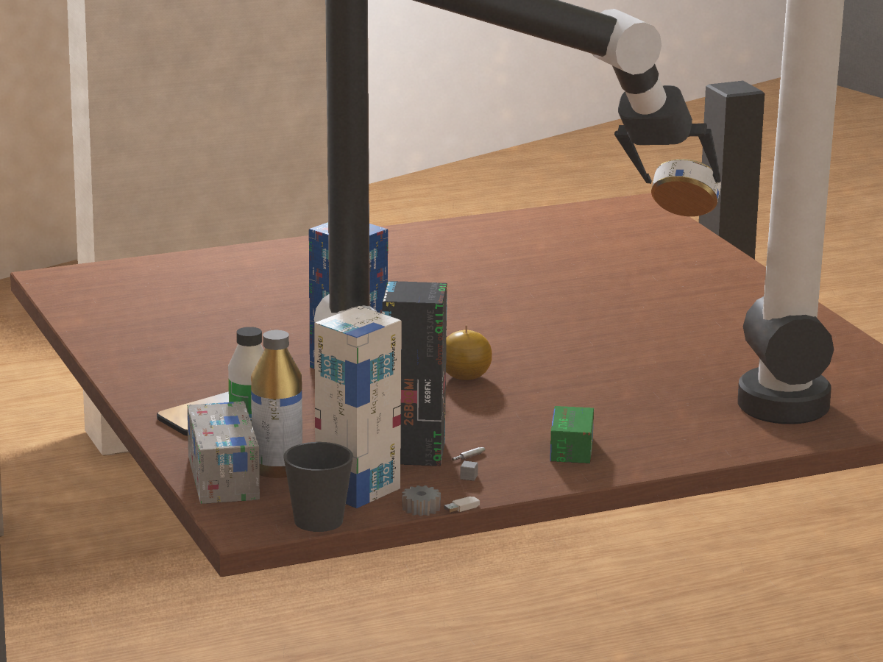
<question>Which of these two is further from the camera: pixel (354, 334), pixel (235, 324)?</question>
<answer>pixel (235, 324)</answer>
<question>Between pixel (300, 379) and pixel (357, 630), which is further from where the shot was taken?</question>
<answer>pixel (357, 630)</answer>
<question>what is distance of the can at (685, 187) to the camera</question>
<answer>3.29 m</answer>
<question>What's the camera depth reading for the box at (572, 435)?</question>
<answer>3.10 m</answer>
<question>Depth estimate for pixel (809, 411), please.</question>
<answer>3.23 m</answer>
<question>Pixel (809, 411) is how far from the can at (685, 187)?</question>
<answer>0.32 m</answer>
